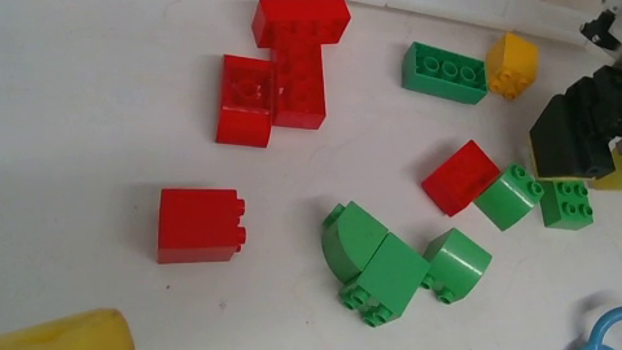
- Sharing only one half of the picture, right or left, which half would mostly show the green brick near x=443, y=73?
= right
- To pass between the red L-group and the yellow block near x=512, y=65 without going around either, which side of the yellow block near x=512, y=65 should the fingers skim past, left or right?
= left
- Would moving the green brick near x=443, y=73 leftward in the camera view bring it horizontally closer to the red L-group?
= yes
